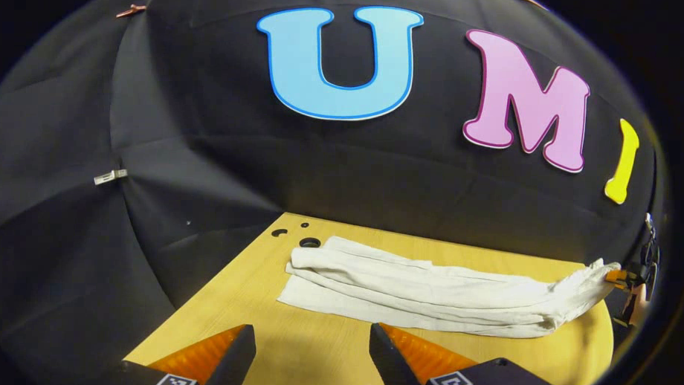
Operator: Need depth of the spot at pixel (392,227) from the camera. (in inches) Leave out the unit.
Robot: 24.1
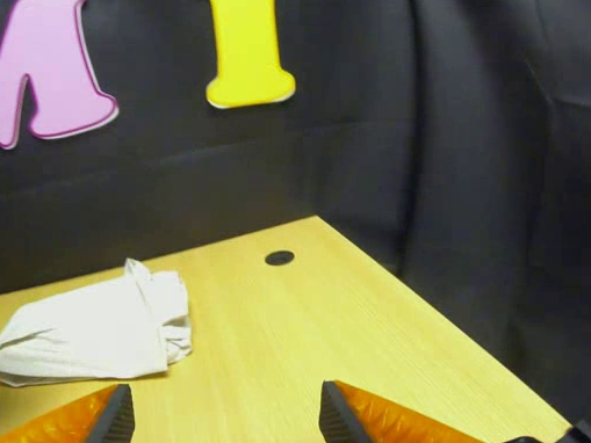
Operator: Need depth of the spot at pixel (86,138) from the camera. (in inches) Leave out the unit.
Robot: 21.3
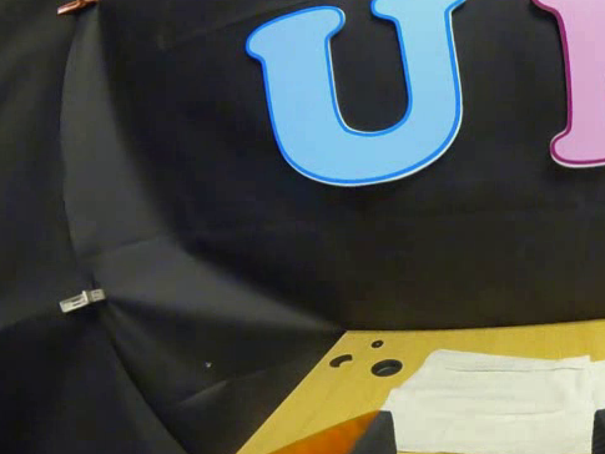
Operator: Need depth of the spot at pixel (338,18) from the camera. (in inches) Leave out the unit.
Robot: 16.9
